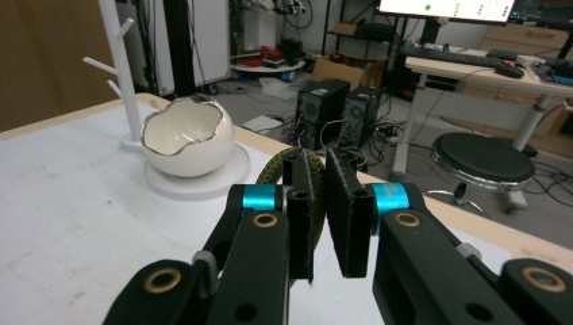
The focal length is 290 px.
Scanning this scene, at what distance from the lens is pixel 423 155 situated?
76.09 inches

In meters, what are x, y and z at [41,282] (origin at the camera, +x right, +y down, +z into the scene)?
(-0.255, 0.125, 0.303)

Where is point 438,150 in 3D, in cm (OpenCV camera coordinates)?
(53.9, -3.9, 103.8)

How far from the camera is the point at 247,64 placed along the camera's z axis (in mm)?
2974

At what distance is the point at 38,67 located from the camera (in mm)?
1577

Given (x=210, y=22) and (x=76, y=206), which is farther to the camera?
(x=210, y=22)

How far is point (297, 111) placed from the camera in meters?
1.831

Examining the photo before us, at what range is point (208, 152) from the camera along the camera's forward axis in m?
0.406

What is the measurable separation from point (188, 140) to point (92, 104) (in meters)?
1.774

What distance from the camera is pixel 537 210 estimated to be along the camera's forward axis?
153.8 centimetres

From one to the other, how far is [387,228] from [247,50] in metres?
3.297

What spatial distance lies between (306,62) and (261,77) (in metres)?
0.603

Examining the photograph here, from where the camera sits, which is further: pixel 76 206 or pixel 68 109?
pixel 68 109

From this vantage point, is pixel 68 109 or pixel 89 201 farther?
pixel 68 109

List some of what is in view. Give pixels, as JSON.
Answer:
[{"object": "olive-patterned cord", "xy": [275, 165]}]

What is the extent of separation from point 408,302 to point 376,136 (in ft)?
6.812

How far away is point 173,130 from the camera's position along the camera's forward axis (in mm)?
468

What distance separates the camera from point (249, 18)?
302.8 centimetres
